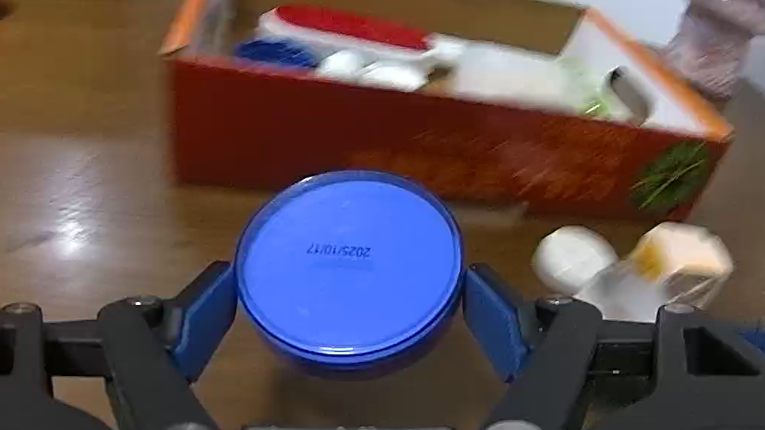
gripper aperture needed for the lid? 5.9 cm
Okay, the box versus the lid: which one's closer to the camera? The lid
